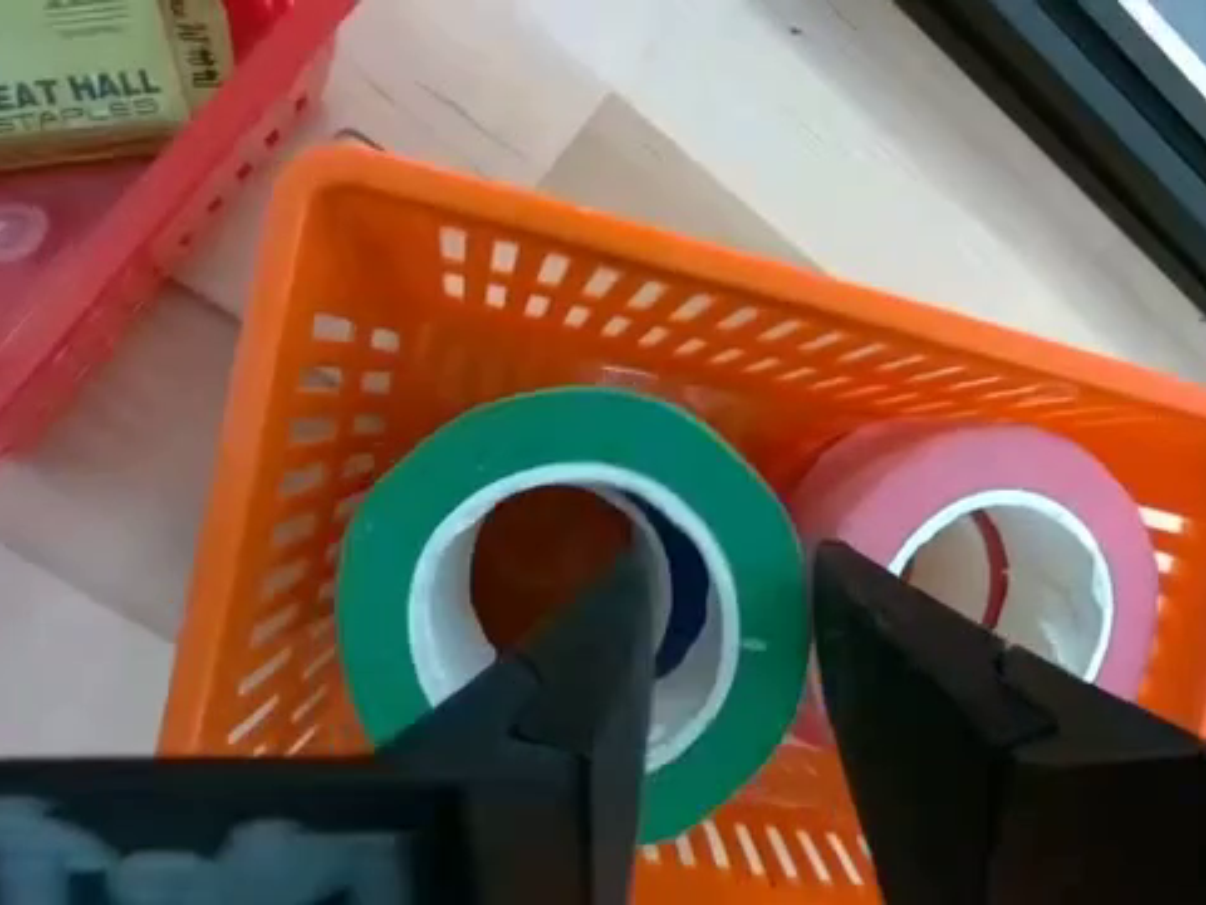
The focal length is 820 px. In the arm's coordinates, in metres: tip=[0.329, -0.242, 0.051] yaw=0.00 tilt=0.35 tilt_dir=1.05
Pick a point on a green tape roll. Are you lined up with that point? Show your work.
Green tape roll: pixel (415, 579)
Where the gripper would land: (752, 592)
Offset right in the picture ≈ -0.043 m
Offset up in the picture ≈ 0.003 m
Picture right, in the arm's axes = (cos(yaw), sin(yaw)) = (cos(0.00), sin(0.00)) = (1.000, 0.000)
Picture up, in the arm's axes = (-sin(yaw), cos(yaw)) = (0.000, 1.000)
Move = offset right × picture right + offset up × picture up = -0.043 × (1.000, 0.000) + 0.003 × (0.000, 1.000) = (-0.043, 0.003) m
New position = tip + move = (0.329, -0.242) + (-0.043, 0.003) = (0.286, -0.239) m
Distance to move = √((-0.043)² + 0.003²) = 0.043 m
Lined up (within 0.02 m)? 0.043 ≥ 0.02, so no
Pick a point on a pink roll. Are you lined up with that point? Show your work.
Pink roll: pixel (1016, 526)
Where the gripper would land: (752, 592)
Offset right in the picture ≈ 0.049 m
Offset up in the picture ≈ 0.005 m
Picture right, in the arm's axes = (cos(yaw), sin(yaw)) = (cos(0.00), sin(0.00)) = (1.000, 0.000)
Picture up, in the arm's axes = (-sin(yaw), cos(yaw)) = (0.000, 1.000)
Move = offset right × picture right + offset up × picture up = 0.049 × (1.000, 0.000) + 0.005 × (0.000, 1.000) = (0.049, 0.005) m
New position = tip + move = (0.329, -0.242) + (0.049, 0.005) = (0.378, -0.237) m
Distance to move = √(0.049² + 0.005²) = 0.049 m
Lined up (within 0.02 m)? 0.049 ≥ 0.02, so no
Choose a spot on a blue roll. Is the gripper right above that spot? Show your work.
Blue roll: pixel (682, 599)
Where the gripper would land: (752, 592)
Offset right in the picture ≈ -0.009 m
Offset up in the picture ≈ -0.002 m
Picture right, in the arm's axes = (cos(yaw), sin(yaw)) = (cos(0.00), sin(0.00)) = (1.000, 0.000)
Picture up, in the arm's axes = (-sin(yaw), cos(yaw)) = (0.000, 1.000)
Move = offset right × picture right + offset up × picture up = -0.009 × (1.000, 0.000) + (-0.002) × (0.000, 1.000) = (-0.009, -0.002) m
New position = tip + move = (0.329, -0.242) + (-0.009, -0.002) = (0.320, -0.244) m
Distance to move = √((-0.009)² + (-0.002)²) = 0.009 m
Lined up (within 0.02 m)? 0.009 < 0.02, so yes
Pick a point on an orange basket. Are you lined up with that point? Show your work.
Orange basket: pixel (702, 277)
Where the gripper would land: (752, 592)
Offset right in the picture ≈ -0.007 m
Offset up in the picture ≈ 0.042 m
Picture right, in the arm's axes = (cos(yaw), sin(yaw)) = (cos(0.00), sin(0.00)) = (1.000, 0.000)
Picture up, in the arm's axes = (-sin(yaw), cos(yaw)) = (0.000, 1.000)
Move = offset right × picture right + offset up × picture up = -0.007 × (1.000, 0.000) + 0.042 × (0.000, 1.000) = (-0.007, 0.042) m
New position = tip + move = (0.329, -0.242) + (-0.007, 0.042) = (0.322, -0.200) m
Distance to move = √((-0.007)² + 0.042²) = 0.043 m
Lined up (within 0.02 m)? 0.043 ≥ 0.02, so no
